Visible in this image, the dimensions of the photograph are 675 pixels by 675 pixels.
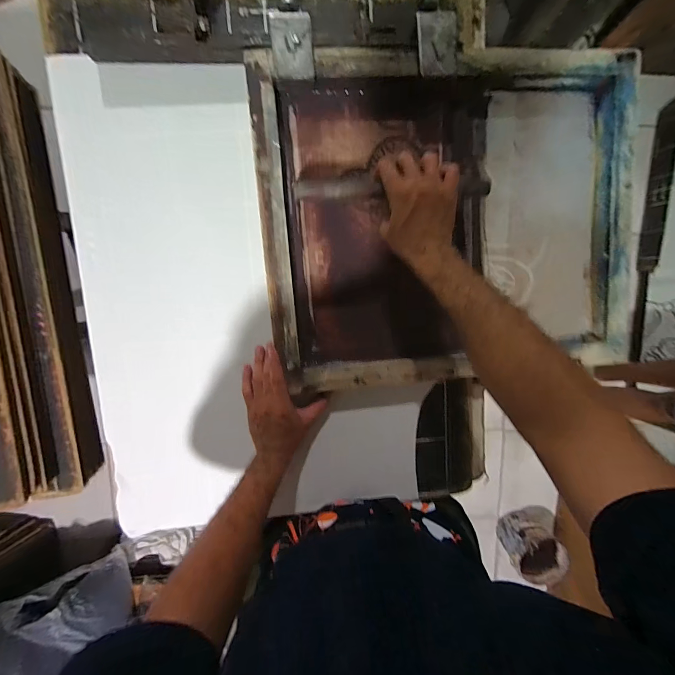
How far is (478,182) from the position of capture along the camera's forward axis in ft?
1.683

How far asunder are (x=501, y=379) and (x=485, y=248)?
286mm

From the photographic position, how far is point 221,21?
45.6cm

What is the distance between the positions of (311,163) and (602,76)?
0.438m

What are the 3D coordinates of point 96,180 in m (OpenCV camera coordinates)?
(-0.345, -0.225, 0.471)

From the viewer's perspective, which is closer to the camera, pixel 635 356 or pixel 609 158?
pixel 609 158

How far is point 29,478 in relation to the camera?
1.888 ft

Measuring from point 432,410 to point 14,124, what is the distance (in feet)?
2.864

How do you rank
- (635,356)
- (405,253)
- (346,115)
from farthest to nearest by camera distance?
(635,356) → (346,115) → (405,253)

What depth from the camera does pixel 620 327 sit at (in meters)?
0.534

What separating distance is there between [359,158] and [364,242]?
122mm

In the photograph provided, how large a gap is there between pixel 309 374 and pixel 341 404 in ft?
0.247

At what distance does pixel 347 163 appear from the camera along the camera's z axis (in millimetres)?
491

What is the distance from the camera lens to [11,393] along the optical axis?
1.806ft

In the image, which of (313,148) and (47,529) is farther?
(47,529)

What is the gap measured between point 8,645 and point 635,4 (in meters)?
2.697

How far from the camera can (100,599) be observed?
1.036 metres

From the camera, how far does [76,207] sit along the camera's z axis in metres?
0.471

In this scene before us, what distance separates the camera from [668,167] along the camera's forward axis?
3.961 ft

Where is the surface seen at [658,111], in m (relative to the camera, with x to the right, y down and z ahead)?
(1.194, -0.843, 1.223)

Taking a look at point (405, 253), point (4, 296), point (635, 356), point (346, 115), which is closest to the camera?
point (405, 253)

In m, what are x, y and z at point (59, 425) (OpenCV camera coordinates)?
(-0.526, 0.166, 0.621)

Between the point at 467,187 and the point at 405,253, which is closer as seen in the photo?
the point at 405,253
